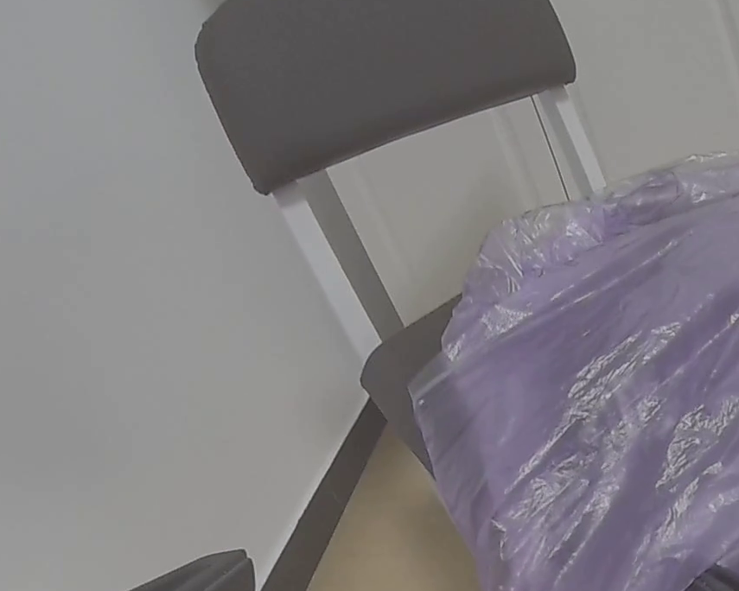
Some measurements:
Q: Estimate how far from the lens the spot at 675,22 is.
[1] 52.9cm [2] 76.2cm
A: [1]
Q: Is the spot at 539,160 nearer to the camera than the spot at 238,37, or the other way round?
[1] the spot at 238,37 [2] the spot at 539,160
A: [1]
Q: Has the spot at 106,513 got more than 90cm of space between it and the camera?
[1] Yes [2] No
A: [2]
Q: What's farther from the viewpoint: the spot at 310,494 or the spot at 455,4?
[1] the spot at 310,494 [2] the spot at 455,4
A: [1]
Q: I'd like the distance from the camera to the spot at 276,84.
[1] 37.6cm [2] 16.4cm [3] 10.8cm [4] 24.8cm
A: [1]
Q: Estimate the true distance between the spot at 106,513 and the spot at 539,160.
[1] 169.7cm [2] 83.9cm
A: [2]
